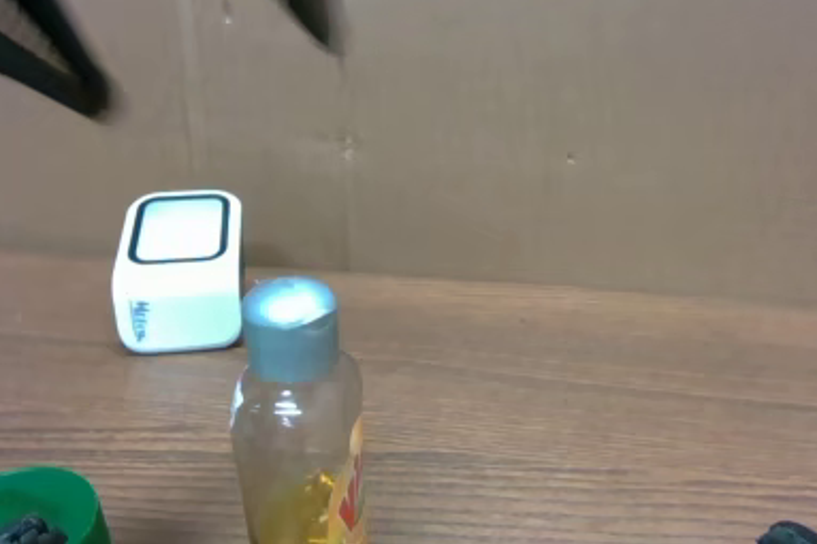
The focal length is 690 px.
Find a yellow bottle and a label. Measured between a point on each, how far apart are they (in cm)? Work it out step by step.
Yellow bottle: at (295, 402), depth ≈ 22.5 cm
Label: at (348, 542), depth ≈ 24.8 cm
Offset in the image plane ≈ 5.6 cm
Depth offset = 24.8 - 22.5 = 2.3 cm
Distance = √(offset in the image plane² + depth offset²) = √(5.6² + 2.3²) = 6.1 cm
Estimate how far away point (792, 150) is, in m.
0.549
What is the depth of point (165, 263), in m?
0.506
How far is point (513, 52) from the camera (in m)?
0.554
